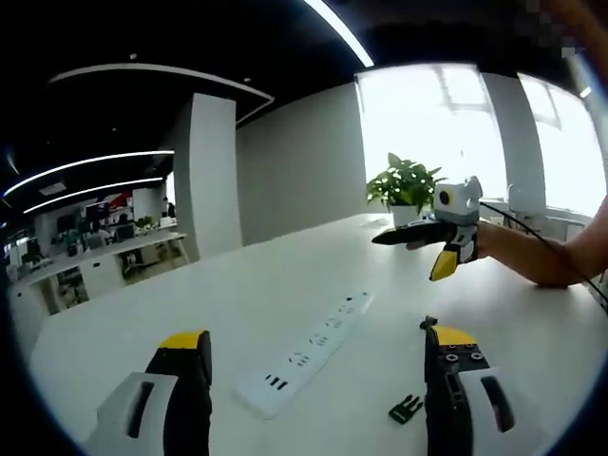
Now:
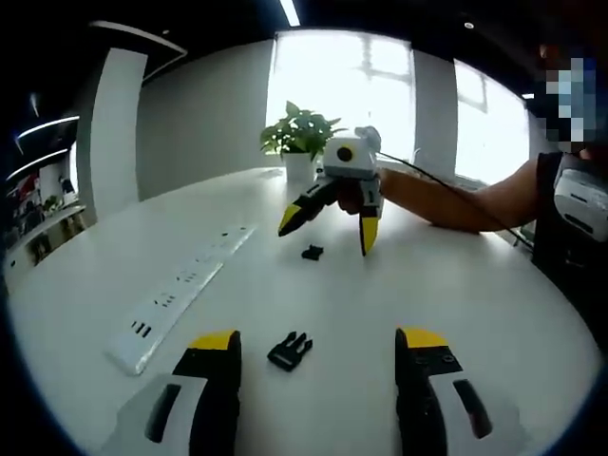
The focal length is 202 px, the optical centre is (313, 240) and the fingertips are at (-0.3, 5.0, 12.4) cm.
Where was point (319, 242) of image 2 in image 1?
[433, 313]
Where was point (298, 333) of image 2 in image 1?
[413, 396]
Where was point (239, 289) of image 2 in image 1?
[367, 356]
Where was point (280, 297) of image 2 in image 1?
[401, 365]
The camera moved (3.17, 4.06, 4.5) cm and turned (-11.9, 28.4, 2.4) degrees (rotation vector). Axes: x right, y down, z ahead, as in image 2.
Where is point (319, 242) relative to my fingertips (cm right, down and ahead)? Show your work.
Same point in image 1: (433, 313)
Lens distortion: too large to triangulate
Estimated depth: about 29.5 cm
Right of the camera = (x - centre x) * depth / focal length = (319 - 313) * 29.5 / 202 = 0.9 cm
Down from the camera = (y - centre y) * depth / focal length = (242 - 240) * 29.5 / 202 = 0.3 cm
From the fingertips = (right, down, depth) - fingertips = (0.9, 0.3, 29.5) - (-0.3, 5.0, 12.4) = (1.2, -4.7, 17.1) cm
Between the fingers? no
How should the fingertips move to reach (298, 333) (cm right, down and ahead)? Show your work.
Same point in image 1: (413, 396)
Lens distortion: too large to triangulate
Estimated depth: about 14.4 cm
Right of the camera: about -1.2 cm
Down from the camera: about 7.2 cm
From the fingertips = (right, down, depth) - fingertips = (-1.2, 7.2, 14.4) - (-0.3, 5.0, 12.4) = (-0.9, 2.2, 2.0) cm
Between the fingers? no
